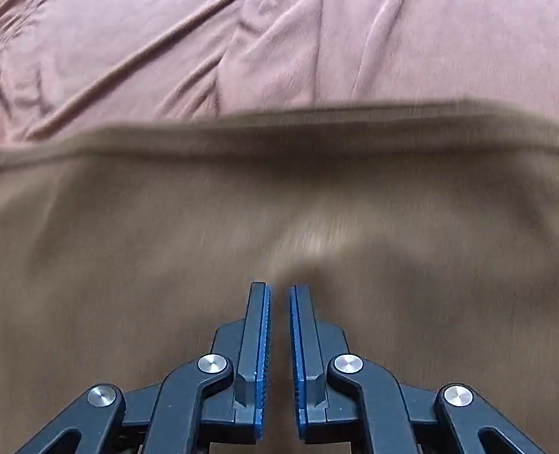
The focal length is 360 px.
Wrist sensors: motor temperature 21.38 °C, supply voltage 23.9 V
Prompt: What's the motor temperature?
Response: The motor temperature is 21.38 °C.

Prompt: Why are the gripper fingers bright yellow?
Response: They aren't yellow; the fingers are dark, with a bluish tint along their inner edges.

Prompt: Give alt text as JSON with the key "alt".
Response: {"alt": "Dark robot gripper with two fingers over brown cloth, with wrinkled pink fabric behind"}

Prompt: What depth does the camera see the brown fleece garment at pixel column 400, row 219 at?
Response: 13.0cm

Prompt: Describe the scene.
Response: A dark two-fingered gripper is held above a smooth brown cloth with a raised, folded-looking edge. Beyond that edge lies a wrinkled, pale pink fabric.

Prompt: What distance separates the point at column 338, row 172 from the camera?
Response: 14.3cm

